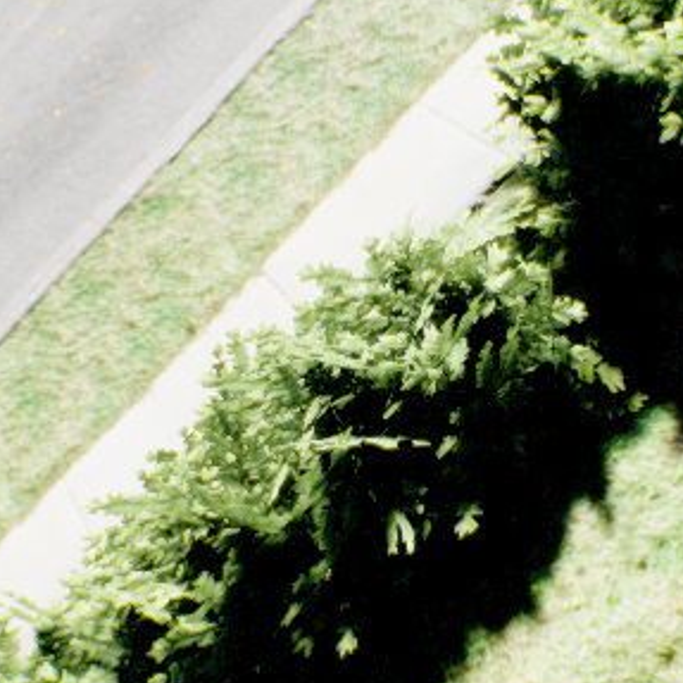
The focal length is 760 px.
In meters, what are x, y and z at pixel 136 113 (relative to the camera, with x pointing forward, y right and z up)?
(8.17, -2.06, 2.34)

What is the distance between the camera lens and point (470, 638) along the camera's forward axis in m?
4.01

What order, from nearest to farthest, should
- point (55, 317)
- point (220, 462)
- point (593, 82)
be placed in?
1. point (593, 82)
2. point (220, 462)
3. point (55, 317)

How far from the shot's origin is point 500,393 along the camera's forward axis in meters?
3.81

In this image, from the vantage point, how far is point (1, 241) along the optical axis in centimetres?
847

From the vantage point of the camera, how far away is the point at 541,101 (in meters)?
3.88

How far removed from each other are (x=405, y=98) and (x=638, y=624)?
4145mm

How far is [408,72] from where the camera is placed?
607cm

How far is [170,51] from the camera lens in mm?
8351

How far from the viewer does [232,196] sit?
6.56 meters

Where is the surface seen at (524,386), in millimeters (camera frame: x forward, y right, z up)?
(3909, 972, -241)

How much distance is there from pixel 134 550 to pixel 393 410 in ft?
5.64

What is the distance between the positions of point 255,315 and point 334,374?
1681mm

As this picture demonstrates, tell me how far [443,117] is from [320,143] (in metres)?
1.10

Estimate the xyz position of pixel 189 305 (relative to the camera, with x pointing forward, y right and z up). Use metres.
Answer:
(6.25, -1.19, 0.27)

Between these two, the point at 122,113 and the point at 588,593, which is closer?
the point at 588,593

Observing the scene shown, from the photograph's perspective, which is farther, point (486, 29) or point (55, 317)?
point (55, 317)

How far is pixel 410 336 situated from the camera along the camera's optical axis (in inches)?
159

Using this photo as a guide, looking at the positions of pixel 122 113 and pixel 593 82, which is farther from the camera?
pixel 122 113

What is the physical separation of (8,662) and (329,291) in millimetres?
2680

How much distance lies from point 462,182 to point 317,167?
4.46 ft

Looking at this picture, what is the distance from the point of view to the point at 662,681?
11.3ft

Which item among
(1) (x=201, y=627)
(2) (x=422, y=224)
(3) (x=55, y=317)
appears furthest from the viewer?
(3) (x=55, y=317)
